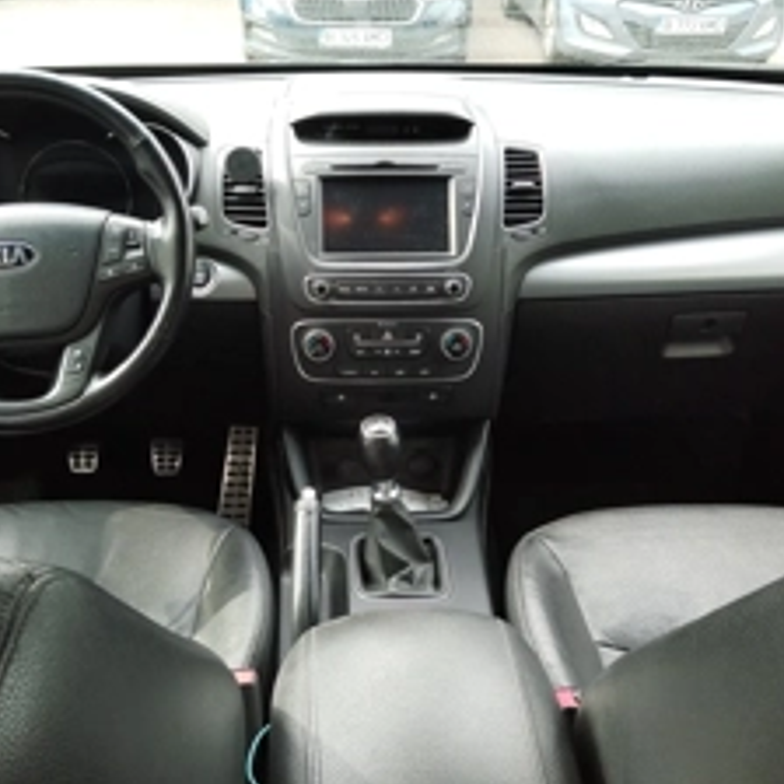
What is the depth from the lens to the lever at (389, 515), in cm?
110.5
